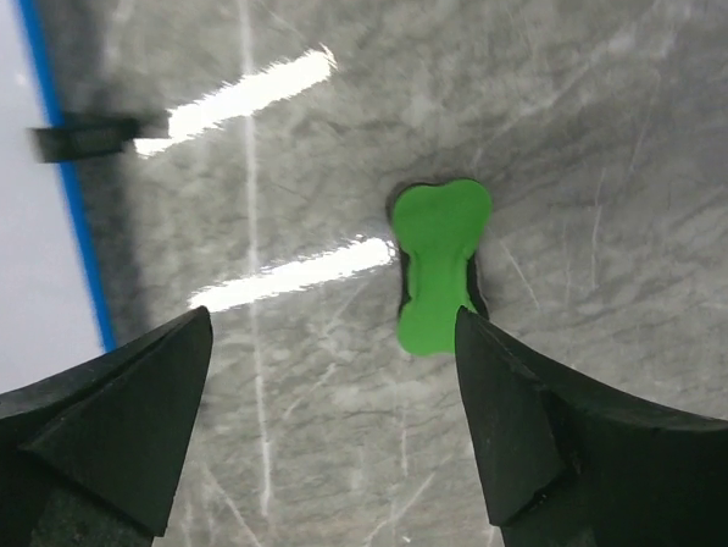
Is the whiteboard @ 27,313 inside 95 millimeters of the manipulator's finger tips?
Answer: No.
